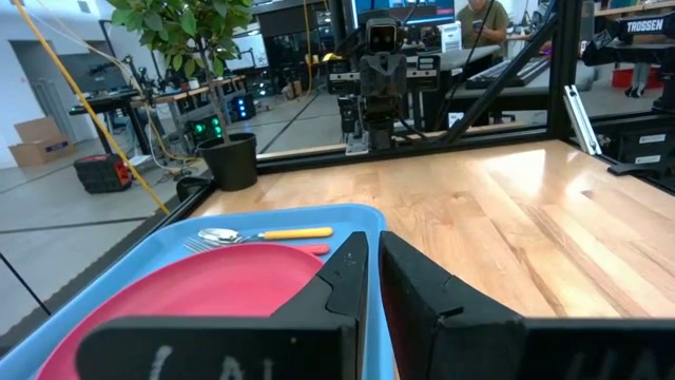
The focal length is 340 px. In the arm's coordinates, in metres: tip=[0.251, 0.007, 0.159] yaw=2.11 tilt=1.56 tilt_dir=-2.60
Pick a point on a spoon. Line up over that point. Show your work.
Spoon: at (264, 234)
Spot straight below the gripper: below the image
Offset right in the image ~ -0.150 m
Offset up in the image ~ 0.354 m
Image right, in the arm's axes = (cos(yaw), sin(yaw)) = (cos(2.11), sin(2.11)) = (-0.513, 0.858)
Image up, in the arm's axes = (-sin(yaw), cos(yaw)) = (-0.858, -0.513)
Move = offset right * image right + offset up * image up = -0.150 * (-0.513, 0.858) + 0.354 * (-0.858, -0.513) = (-0.227, -0.310) m
Target = tip + move = (0.251, 0.007) + (-0.227, -0.310) = (0.024, -0.303) m
Distance to move = sqrt((-0.227)**2 + (-0.310)**2) = 0.384 m
Lined up before moving (within 0.02 m)? 0.384 >= 0.02, so no
